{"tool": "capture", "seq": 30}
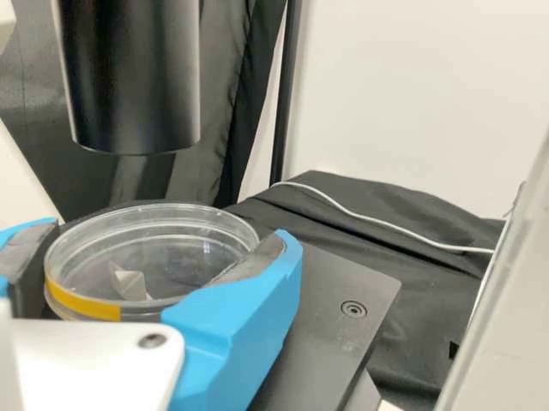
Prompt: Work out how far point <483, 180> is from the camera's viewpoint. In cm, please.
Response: 90.0

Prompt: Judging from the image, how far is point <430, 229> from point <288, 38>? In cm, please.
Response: 67.0

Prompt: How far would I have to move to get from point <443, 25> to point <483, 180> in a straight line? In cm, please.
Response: 35.8

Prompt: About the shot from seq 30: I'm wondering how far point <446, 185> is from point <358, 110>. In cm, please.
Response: 29.0

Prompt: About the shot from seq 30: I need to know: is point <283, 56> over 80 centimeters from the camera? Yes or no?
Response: Yes.

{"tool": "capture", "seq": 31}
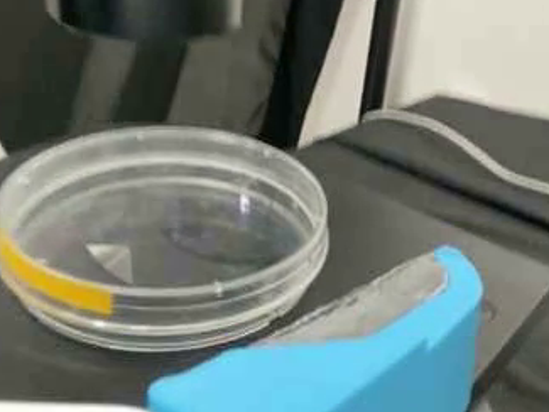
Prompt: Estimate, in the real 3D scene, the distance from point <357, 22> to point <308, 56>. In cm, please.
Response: 9.9

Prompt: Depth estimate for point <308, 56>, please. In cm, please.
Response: 120.8

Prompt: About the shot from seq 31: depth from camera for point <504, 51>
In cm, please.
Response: 104.2

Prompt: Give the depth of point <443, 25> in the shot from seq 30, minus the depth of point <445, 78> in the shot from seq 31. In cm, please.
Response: -27.4

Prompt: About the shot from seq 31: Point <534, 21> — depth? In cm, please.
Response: 100.0

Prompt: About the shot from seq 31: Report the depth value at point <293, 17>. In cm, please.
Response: 120.6

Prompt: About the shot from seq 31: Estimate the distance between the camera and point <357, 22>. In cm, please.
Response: 115.7

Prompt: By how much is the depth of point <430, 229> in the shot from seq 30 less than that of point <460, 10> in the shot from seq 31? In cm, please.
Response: 48.5

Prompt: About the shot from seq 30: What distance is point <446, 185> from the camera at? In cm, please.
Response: 94.9

